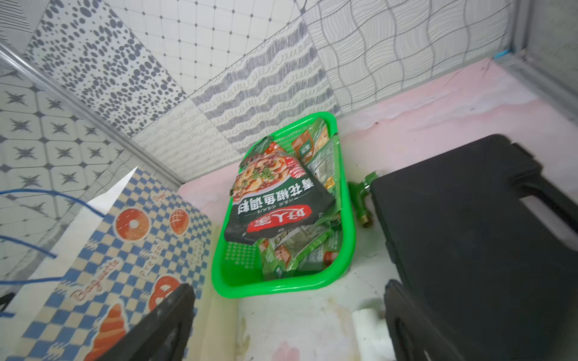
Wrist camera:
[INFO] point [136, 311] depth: 0.256 m
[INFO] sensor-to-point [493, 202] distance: 0.235 m
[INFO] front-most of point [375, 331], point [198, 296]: Point [375, 331]
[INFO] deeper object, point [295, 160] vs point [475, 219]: Point [295, 160]
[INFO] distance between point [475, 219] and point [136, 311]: 0.427 m
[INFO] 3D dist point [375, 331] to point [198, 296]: 0.266 m
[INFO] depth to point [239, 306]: 0.395 m
